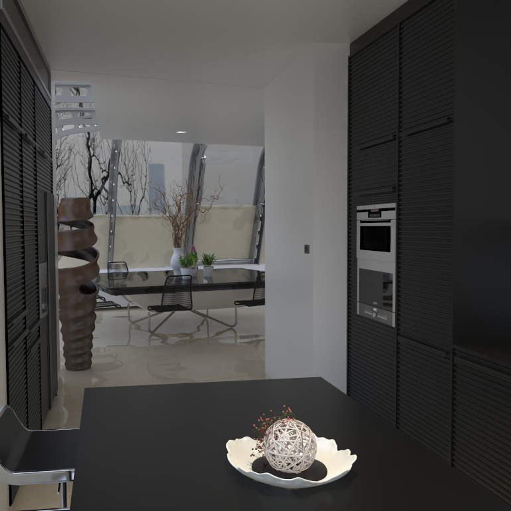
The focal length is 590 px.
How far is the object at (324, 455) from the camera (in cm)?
159.2
